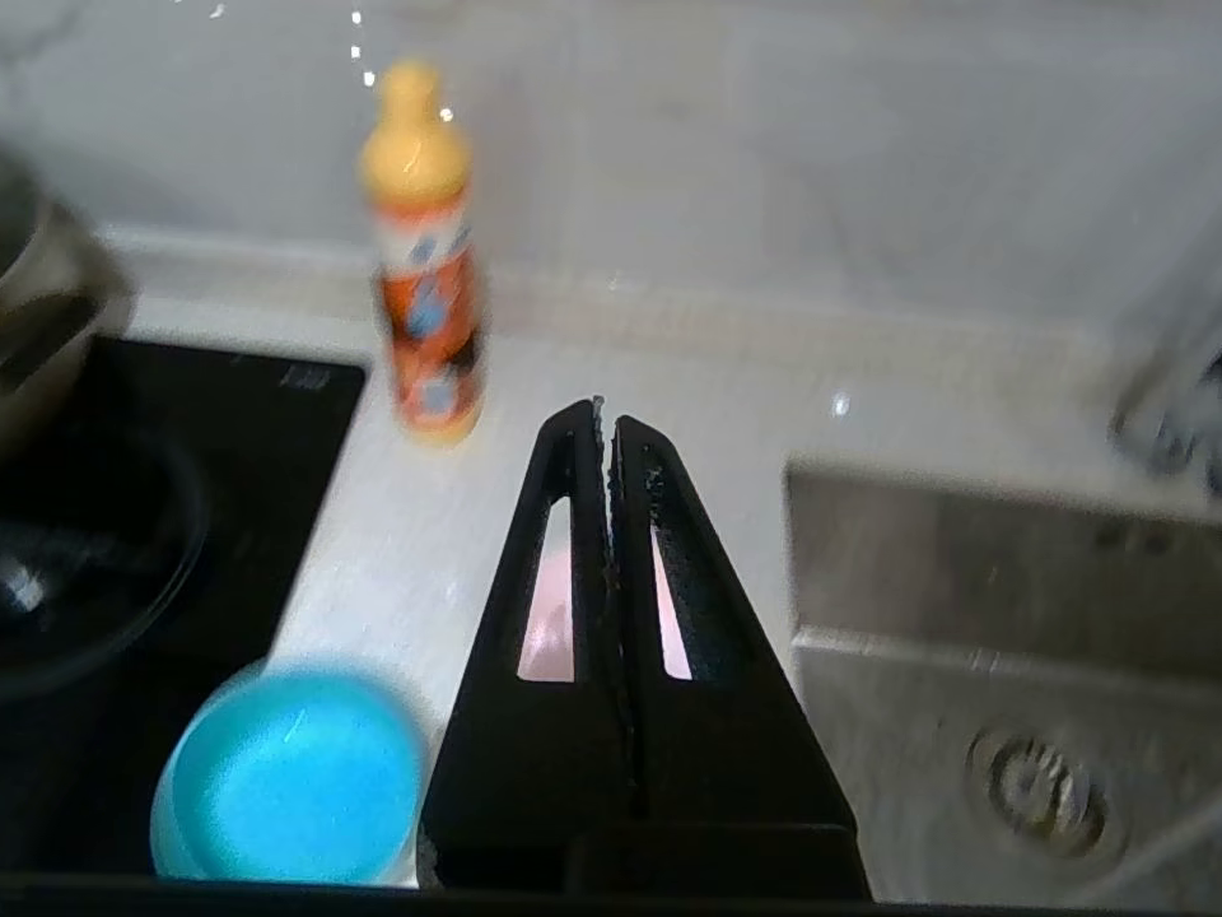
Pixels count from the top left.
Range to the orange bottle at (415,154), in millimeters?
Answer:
I'd say 403 mm.
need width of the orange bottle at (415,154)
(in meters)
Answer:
Approximately 0.048 m.
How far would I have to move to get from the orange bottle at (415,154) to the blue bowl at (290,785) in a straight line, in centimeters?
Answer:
Around 31.6 cm.
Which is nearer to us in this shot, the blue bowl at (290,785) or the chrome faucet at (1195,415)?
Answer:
The closer one is the blue bowl.
